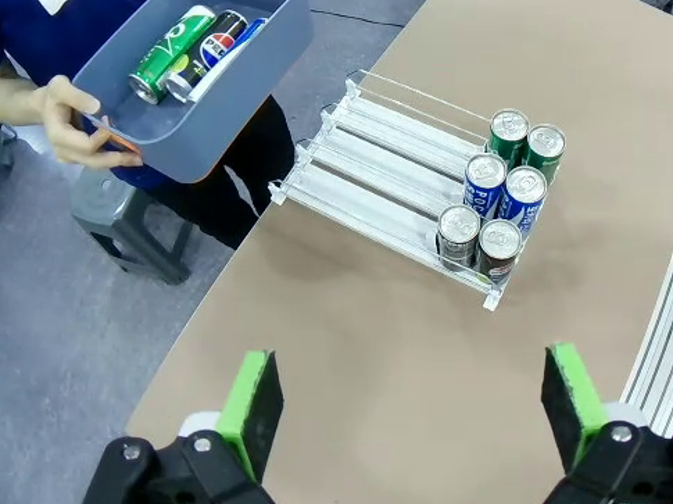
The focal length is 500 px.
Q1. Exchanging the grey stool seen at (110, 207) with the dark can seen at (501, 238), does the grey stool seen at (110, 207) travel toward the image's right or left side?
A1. Right

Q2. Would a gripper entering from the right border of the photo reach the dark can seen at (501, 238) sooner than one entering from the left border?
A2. Yes

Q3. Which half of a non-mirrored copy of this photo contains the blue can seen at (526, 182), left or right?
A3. Right

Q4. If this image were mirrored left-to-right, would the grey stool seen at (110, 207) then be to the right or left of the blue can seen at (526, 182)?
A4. Right

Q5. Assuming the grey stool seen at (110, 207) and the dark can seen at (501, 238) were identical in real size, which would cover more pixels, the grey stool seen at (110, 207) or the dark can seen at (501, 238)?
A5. The dark can

